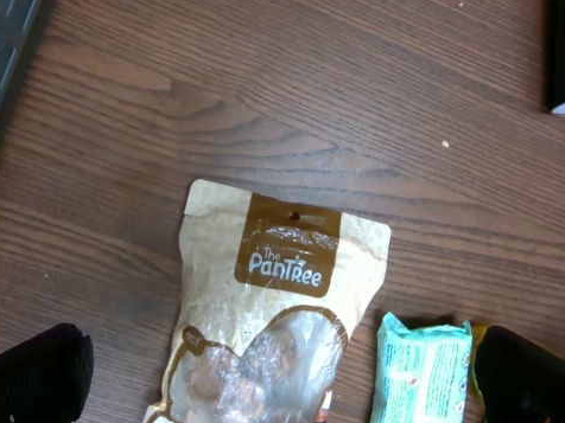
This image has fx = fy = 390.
[request] camera distance: the spot at [490, 29] less than the spot at [215, 220]?
1) Yes
2) No
[reply] 2
[request] What distance is the spot at [275, 393] from the camera at?
1) 27.8 cm
2) 16.0 cm
[reply] 1
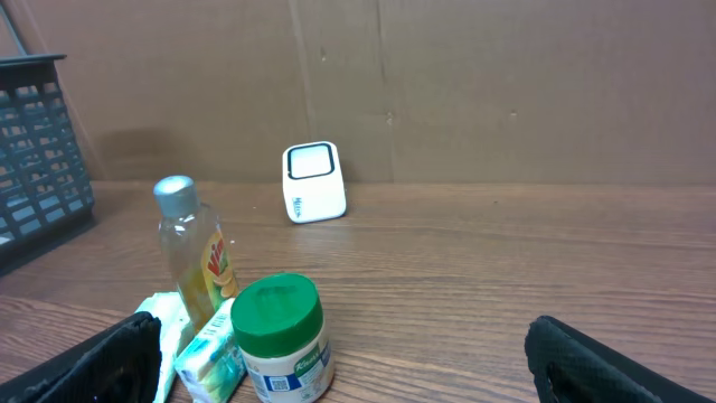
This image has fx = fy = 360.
[request] camera distance: the spot at [18, 155] less than the spot at [705, 256]?
1) Yes
2) No
[reply] 2
[request] What distance is the spot at [377, 59] from the camera at?
1) 37.0 cm
2) 57.3 cm
3) 88.8 cm
[reply] 2
